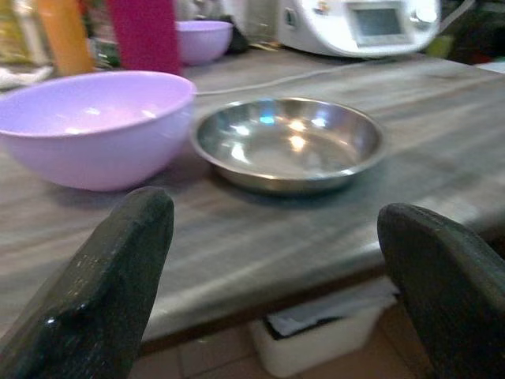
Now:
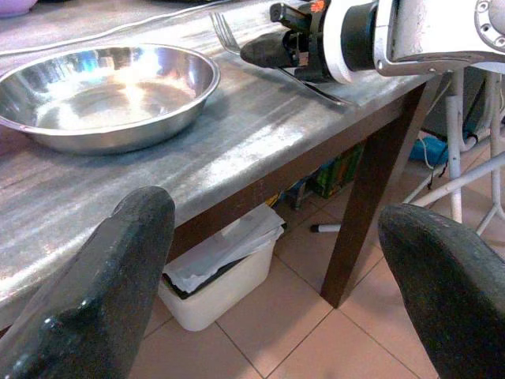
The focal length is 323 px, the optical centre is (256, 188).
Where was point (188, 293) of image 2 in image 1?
[281, 335]
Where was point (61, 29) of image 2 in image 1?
[236, 77]
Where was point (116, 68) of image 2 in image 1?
[288, 117]
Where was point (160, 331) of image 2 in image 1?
[243, 363]
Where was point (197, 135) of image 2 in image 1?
[356, 193]
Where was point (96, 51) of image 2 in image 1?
[275, 101]
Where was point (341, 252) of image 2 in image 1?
hidden
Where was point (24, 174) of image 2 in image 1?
[205, 199]
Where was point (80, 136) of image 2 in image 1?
[259, 177]
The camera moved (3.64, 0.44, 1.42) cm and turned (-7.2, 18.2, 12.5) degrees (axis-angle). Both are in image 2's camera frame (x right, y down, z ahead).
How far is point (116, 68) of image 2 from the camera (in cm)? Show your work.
In image 1: (288, 117)
Lens distortion: small
Without the rotation = (288, 117) rotated by (7.2, -18.2, -12.5) degrees = (162, 76)
Shift in x = 162 - 116 = 46 px
Pixels from centre = 162 - 256 = -94 px
Depth = (focal length * move right - pixels from centre * move ahead) / shift = (323 * 3.64 - (-94) * 1.42) / 46 = (1175.72 - (-133.48)) / 46 = 1309.2 / 46 = 28.5 cm
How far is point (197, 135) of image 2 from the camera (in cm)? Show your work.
In image 1: (356, 193)
Lens distortion: small
Without the rotation = (356, 193) rotated by (7.2, -18.2, -12.5) degrees = (246, 143)
Shift in x = 246 - 197 = 49 px
Pixels from centre = 246 - 256 = -10 px
Depth = (focal length * move right - pixels from centre * move ahead) / shift = (323 * 3.64 - (-10) * 1.42) / 49 = (1175.72 - (-14.2)) / 49 = 1189.92 / 49 = 24.3 cm
